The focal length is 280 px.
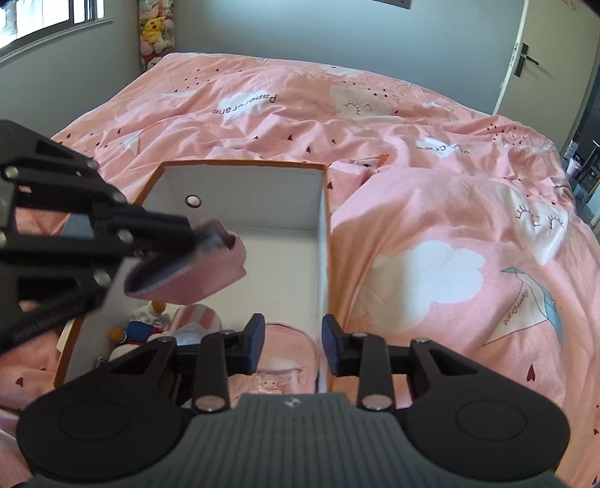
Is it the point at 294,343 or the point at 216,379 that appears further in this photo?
the point at 294,343

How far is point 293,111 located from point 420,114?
1.568ft

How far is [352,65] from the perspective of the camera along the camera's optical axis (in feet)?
5.350

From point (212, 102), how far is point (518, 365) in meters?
0.822

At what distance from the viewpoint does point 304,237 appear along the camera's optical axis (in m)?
0.416

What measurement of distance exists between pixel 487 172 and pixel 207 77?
981 millimetres

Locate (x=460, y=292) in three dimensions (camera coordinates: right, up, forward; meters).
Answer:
(0.148, -0.044, 0.230)

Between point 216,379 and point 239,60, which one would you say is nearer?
point 216,379

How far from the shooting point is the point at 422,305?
24.2cm

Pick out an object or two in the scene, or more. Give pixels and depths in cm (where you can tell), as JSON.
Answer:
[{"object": "door", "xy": [527, 58]}, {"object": "pink bag", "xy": [280, 365], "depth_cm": 24.6}, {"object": "rumpled pink duvet", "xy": [431, 187], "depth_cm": 38.2}, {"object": "small plush toy", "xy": [144, 332], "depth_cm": 24.5}]

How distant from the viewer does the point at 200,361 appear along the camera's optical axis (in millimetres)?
75

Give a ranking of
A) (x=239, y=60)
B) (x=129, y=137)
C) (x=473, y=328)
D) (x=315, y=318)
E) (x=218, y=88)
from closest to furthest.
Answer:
(x=473, y=328), (x=315, y=318), (x=129, y=137), (x=218, y=88), (x=239, y=60)

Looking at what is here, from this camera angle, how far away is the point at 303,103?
0.670 metres

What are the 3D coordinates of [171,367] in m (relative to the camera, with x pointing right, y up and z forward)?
(-0.039, -0.037, 0.075)

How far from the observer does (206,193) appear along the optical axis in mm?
376

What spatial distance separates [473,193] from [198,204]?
1.388ft

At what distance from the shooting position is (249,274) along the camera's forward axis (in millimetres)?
370

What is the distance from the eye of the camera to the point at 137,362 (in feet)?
0.233
